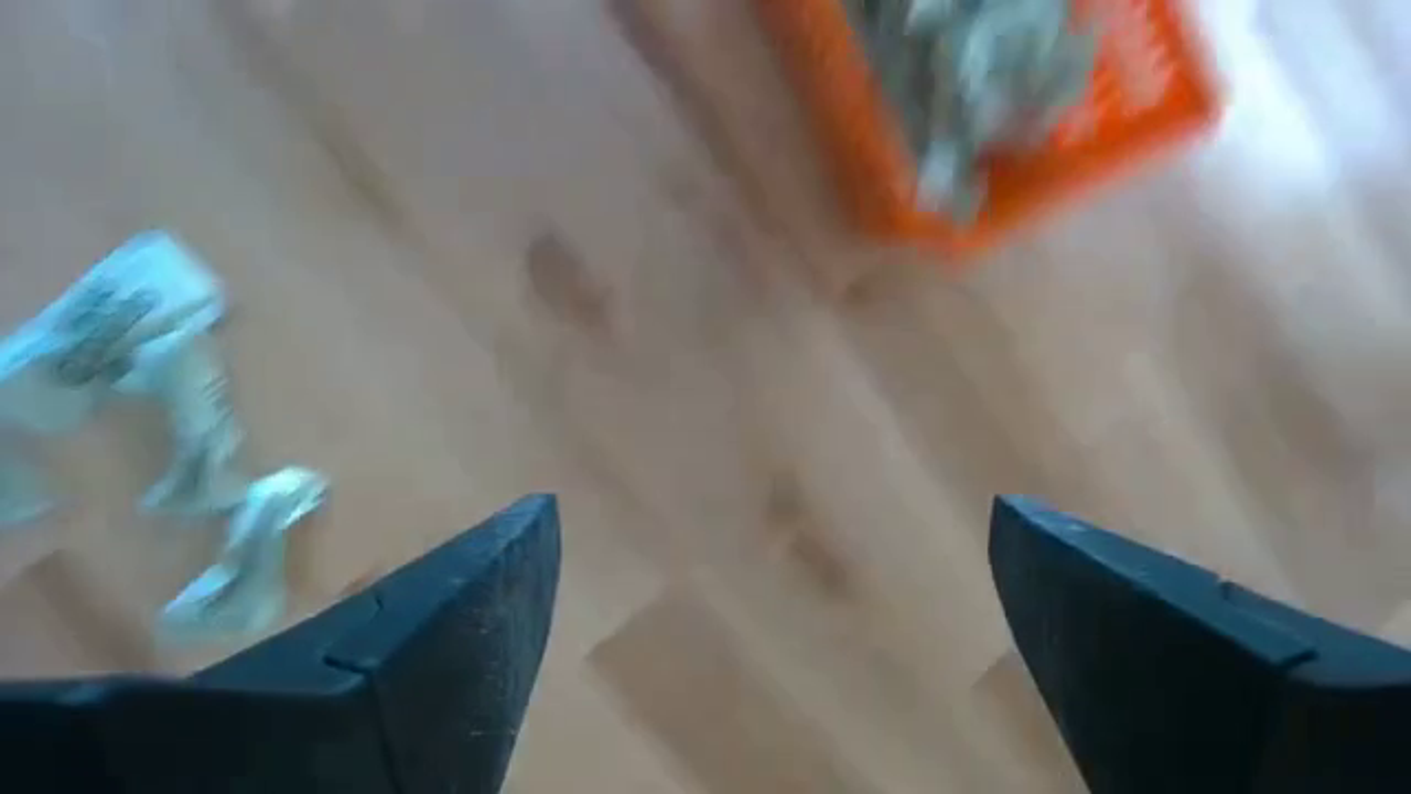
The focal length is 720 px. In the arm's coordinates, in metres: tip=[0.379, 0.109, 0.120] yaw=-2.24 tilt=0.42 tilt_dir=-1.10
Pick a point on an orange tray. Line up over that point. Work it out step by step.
Orange tray: pixel (1149, 109)
Spot straight below the gripper: (675, 462)
Error right in the image ≈ 0.144 m
Error up in the image ≈ 0.114 m
Image right, in the arm's axes = (cos(yaw), sin(yaw)) = (cos(-2.24), sin(-2.24)) = (-0.620, -0.784)
Image up, in the arm's axes = (-sin(yaw), cos(yaw)) = (0.784, -0.620)
Move = error right × image right + error up × image up = 0.144 × (-0.620, -0.784) + 0.114 × (0.784, -0.620) = (0.000, -0.184) m
New position = tip + move = (0.379, 0.109) + (0.000, -0.184) = (0.379, -0.075) m
Length of the move = √(0.000² + (-0.184)²) = 0.184 m
Lined up before moving (within 0.02 m)? 0.184 ≥ 0.02, so no
